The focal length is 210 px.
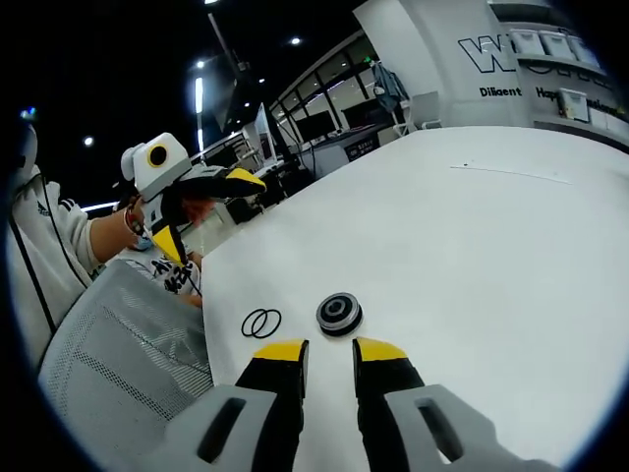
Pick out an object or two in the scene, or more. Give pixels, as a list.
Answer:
- mesh chair (129, 355)

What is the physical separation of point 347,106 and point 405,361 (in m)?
4.297

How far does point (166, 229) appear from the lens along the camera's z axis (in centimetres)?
14.8

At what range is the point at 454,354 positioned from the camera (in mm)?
115

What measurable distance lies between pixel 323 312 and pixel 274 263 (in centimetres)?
18.2

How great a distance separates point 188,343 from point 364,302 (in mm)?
257

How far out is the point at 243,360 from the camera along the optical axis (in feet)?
0.625

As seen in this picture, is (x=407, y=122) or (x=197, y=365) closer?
(x=197, y=365)

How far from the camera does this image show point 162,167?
0.179 m

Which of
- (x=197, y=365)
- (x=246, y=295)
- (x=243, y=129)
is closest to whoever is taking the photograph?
(x=197, y=365)

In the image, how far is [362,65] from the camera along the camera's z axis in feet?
8.411

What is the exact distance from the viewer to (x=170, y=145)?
178mm

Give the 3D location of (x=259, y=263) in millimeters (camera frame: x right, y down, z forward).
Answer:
(-117, 40, 370)

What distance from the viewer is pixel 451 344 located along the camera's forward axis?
123 mm

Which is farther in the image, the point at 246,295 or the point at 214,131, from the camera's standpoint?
the point at 214,131

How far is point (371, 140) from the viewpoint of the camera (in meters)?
2.110

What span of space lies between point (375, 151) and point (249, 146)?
16.752 feet

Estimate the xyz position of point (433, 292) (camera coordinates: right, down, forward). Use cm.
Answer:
(10.4, 4.8, 17.2)
